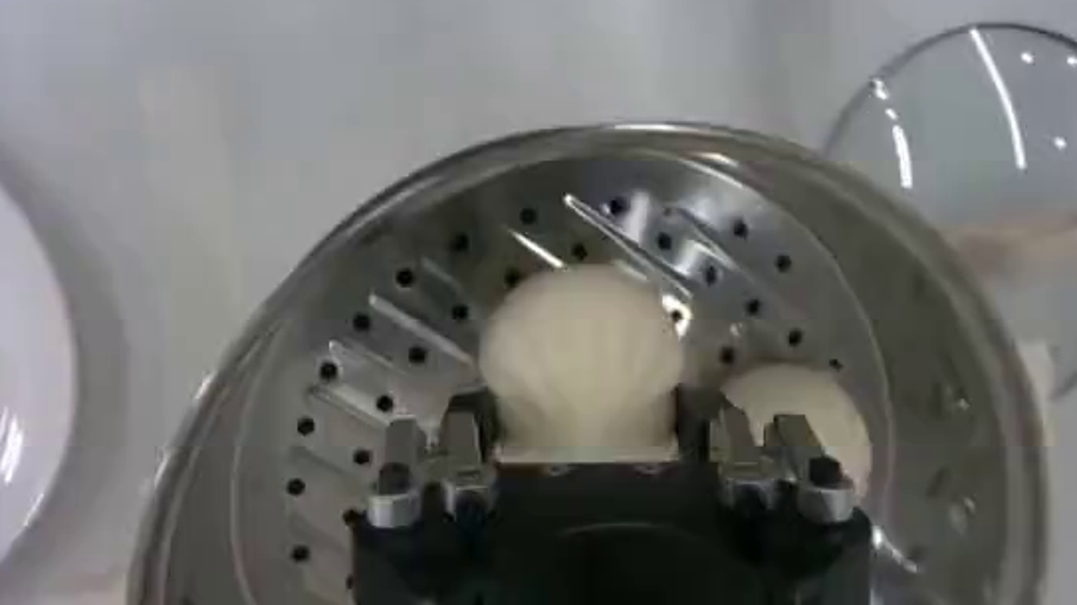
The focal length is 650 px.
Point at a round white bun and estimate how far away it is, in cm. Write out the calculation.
Pixel: (782, 387)
Endpoints: (735, 378), (871, 447)
Apparent size = sqrt((871 - 735)^2 + (447 - 378)^2) = 153 px
True size ≈ 6.4 cm
Distance = focal length * true size / apparent size = 650 * 6.4 / 153 = 27.2 cm
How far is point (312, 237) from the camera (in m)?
0.377
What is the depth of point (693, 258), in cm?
26.7
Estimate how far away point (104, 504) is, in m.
0.370
